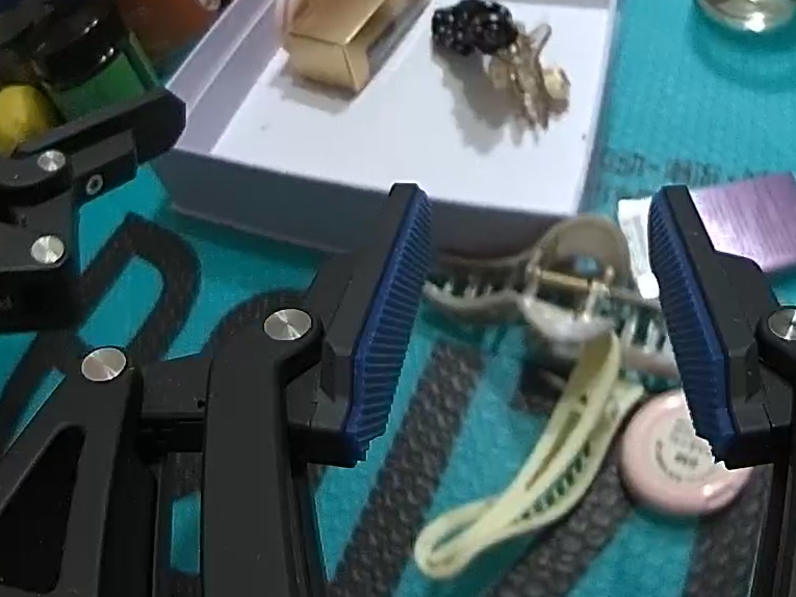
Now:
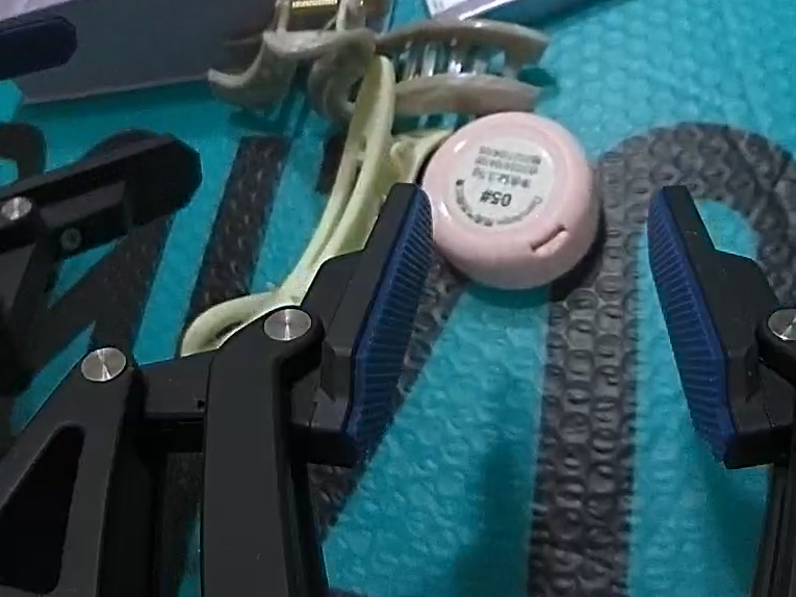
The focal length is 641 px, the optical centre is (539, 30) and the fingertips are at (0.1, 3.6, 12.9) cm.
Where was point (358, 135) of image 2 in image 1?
[579, 390]
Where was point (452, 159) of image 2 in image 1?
[653, 422]
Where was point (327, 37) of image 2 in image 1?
[576, 322]
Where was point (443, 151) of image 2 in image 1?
[645, 411]
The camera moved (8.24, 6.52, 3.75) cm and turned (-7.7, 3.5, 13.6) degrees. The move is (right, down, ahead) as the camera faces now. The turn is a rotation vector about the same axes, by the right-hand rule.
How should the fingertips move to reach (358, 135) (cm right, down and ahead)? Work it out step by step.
Same point in image 1: (579, 390)
Lens distortion: too large to triangulate
Estimated depth ≈ 18.5 cm
Right of the camera ≈ -5.4 cm
Down from the camera ≈ 3.2 cm
From the fingertips = (right, down, depth) - fingertips = (-5.4, 3.2, 18.5) - (0.1, 3.6, 12.9) = (-5.5, -0.4, 5.6) cm
Between the fingers? no
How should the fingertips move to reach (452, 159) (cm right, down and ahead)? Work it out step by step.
Same point in image 1: (653, 422)
Lens distortion: too large to triangulate
Estimated depth ≈ 17.8 cm
Right of the camera = (x - centre x) × depth / focal length = (452 - 539) × 17.8 / 641 = -2.4 cm
Down from the camera = (y - centre y) × depth / focal length = (159 - 30) × 17.8 / 641 = 3.6 cm
From the fingertips = (right, down, depth) - fingertips = (-2.4, 3.6, 17.8) - (0.1, 3.6, 12.9) = (-2.5, 0.0, 4.9) cm
Between the fingers? no
